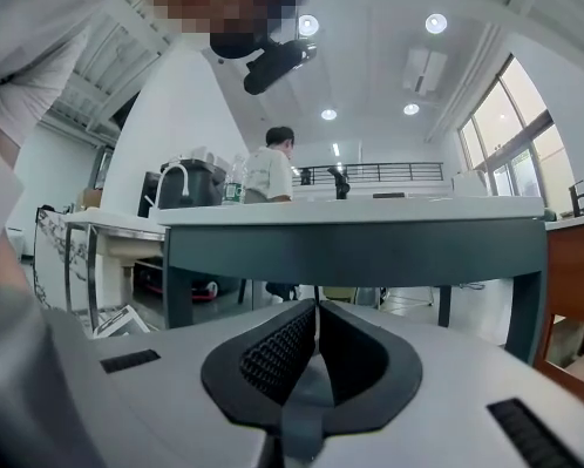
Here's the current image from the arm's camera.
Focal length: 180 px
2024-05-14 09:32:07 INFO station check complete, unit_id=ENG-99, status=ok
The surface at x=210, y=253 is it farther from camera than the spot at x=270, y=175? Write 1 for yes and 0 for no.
0
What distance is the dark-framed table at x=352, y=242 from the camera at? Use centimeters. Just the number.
20.3
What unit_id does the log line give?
ENG-99
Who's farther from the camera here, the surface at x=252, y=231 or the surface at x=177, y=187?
surface at x=177, y=187
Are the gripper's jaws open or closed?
Partly open
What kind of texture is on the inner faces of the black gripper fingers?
A bumpy grid texture
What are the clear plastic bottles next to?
The clear bottles are next to a dark bin-like container.
